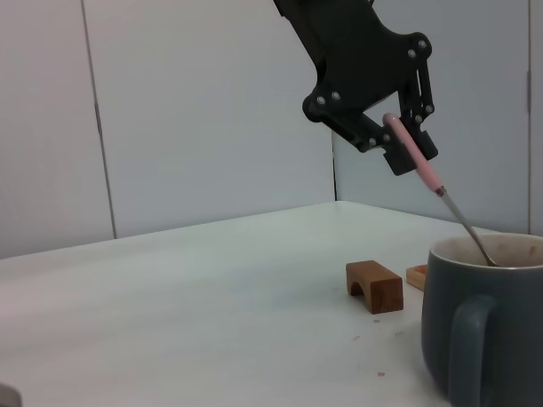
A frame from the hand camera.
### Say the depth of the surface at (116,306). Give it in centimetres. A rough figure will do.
It's 53 cm away.

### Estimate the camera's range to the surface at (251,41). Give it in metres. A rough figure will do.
The depth is 0.88 m.

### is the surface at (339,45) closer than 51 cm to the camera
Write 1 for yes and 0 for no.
1

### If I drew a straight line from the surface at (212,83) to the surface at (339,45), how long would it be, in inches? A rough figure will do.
Roughly 22 in.

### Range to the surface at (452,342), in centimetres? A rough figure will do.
It's roughly 28 cm from the lens.

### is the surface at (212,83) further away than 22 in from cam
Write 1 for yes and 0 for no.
1

